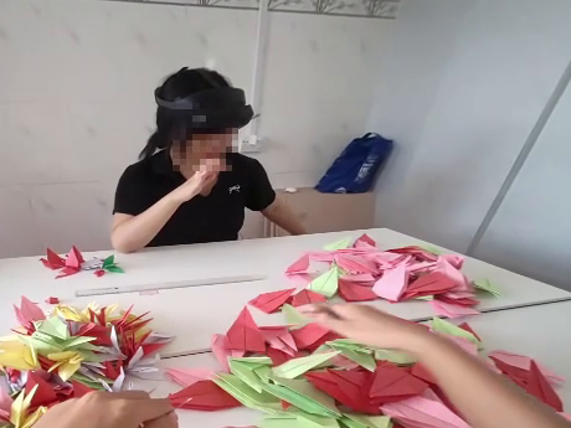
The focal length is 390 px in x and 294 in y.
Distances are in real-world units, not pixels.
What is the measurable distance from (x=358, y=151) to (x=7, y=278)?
1.882 m

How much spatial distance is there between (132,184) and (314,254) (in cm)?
57.5

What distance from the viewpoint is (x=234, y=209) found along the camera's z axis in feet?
4.186

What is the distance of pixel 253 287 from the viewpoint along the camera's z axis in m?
0.865

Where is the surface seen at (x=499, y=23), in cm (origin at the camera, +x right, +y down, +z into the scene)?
(64.1, -75.0, 173.0)

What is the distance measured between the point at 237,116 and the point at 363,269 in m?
0.547

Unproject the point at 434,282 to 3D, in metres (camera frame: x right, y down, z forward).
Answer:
(0.300, 0.191, 0.870)

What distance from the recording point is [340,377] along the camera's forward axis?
1.587 feet

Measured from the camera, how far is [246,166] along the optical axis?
1276 mm

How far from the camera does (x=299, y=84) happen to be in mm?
2306

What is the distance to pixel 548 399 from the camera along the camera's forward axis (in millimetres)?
531

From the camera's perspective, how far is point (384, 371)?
50.1cm

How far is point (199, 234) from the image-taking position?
3.965 feet

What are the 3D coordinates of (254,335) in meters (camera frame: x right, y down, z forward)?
(-0.040, 0.245, 0.580)

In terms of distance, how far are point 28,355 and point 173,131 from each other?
0.838m

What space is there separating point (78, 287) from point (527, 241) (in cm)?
165.4

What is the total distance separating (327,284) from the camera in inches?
33.27

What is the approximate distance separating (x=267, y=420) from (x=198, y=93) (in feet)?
2.883
